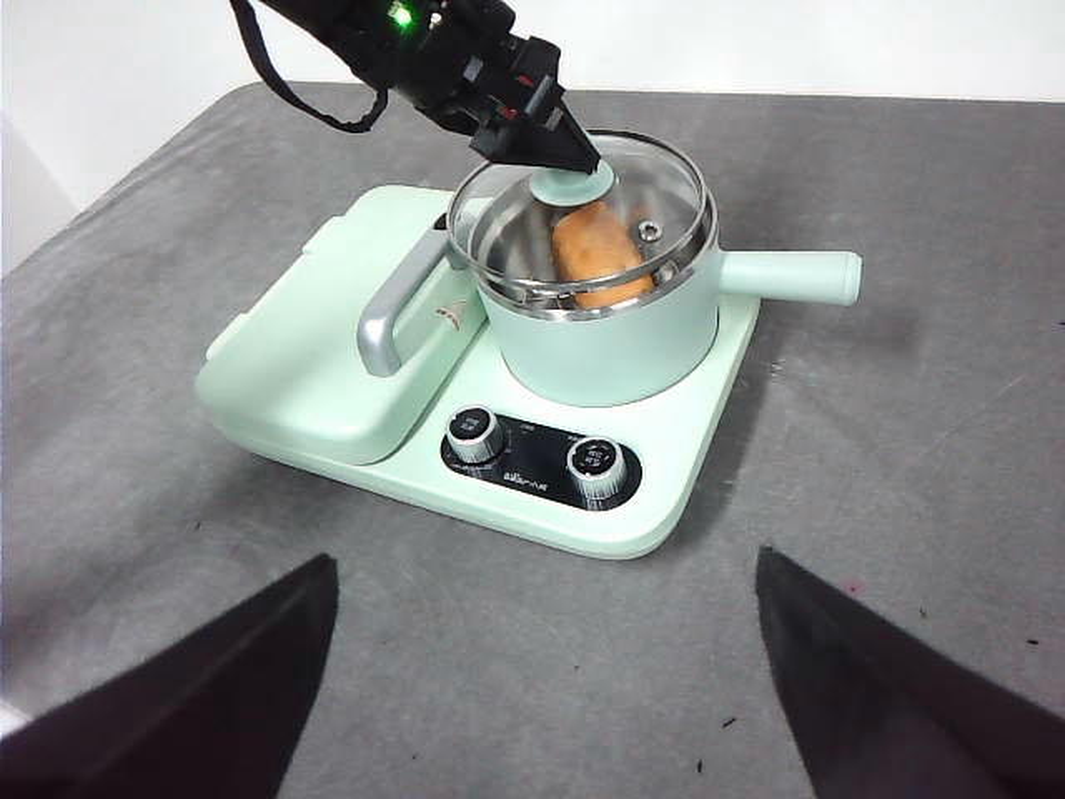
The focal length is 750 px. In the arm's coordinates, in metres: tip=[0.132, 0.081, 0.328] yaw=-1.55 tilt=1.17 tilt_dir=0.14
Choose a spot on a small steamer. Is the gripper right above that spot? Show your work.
Small steamer: at (606, 342)
Spot straight below the gripper: below the image
Offset right in the image ~ -0.012 m
Offset up in the image ~ 0.264 m
Image right, in the arm's axes = (cos(yaw), sin(yaw)) = (cos(-1.55), sin(-1.55)) = (0.021, -1.000)
Image up, in the arm's axes = (-sin(yaw), cos(yaw)) = (1.000, 0.021)
Move = offset right * image right + offset up * image up = -0.012 * (0.021, -1.000) + 0.264 * (1.000, 0.021) = (0.264, 0.018) m
New position = tip + move = (0.132, 0.081) + (0.264, 0.018) = (0.396, 0.099) m
Length of the move = sqrt(0.264**2 + 0.018**2) = 0.265 m
Lined up (within 0.02 m)? 0.265 >= 0.02, so no
